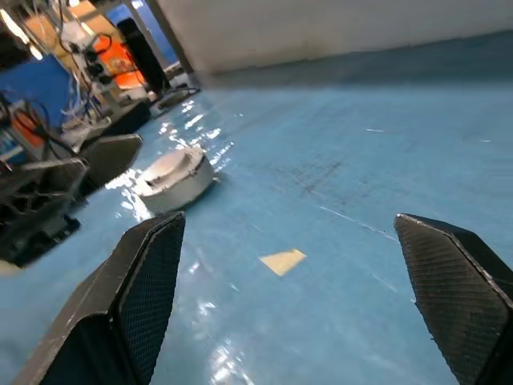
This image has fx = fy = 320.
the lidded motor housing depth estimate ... 34.6 cm.
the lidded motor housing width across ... 8.8 cm.
